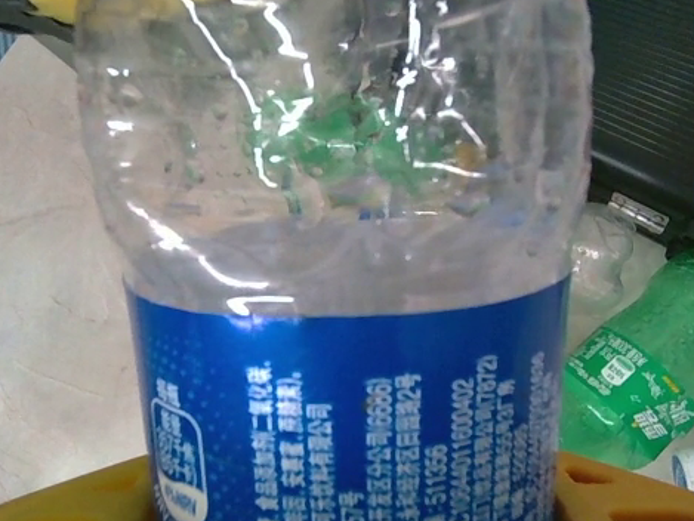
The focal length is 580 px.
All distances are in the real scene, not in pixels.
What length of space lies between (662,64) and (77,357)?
42.6cm

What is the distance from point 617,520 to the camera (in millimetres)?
68

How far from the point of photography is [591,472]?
80 millimetres

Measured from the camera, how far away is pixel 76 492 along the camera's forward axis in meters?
0.076

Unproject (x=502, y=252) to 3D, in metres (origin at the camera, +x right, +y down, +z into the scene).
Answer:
(0.015, -0.001, 0.056)

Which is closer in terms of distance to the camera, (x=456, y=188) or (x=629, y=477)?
(x=456, y=188)

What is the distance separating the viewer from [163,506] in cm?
6.1

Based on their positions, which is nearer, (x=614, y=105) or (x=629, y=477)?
(x=629, y=477)

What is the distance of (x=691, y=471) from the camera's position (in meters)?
0.268

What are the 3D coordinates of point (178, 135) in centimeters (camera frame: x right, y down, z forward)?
(-1.8, -1.3, 6.1)

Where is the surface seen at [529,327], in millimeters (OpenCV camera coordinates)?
(17, 6, 56)

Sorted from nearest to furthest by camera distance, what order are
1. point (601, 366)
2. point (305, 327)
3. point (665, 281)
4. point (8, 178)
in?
point (305, 327)
point (601, 366)
point (665, 281)
point (8, 178)

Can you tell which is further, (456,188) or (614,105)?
(614,105)

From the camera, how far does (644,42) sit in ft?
1.059

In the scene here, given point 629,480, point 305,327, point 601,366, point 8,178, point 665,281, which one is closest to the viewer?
point 305,327

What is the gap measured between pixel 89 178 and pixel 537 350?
0.492m

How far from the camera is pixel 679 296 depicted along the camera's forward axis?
11.38 inches

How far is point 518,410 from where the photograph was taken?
0.056m

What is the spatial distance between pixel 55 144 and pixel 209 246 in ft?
1.705

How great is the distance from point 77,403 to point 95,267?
0.341 feet

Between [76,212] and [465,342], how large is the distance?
0.483m

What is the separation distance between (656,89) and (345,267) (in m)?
0.322

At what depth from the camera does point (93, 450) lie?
15.65 inches
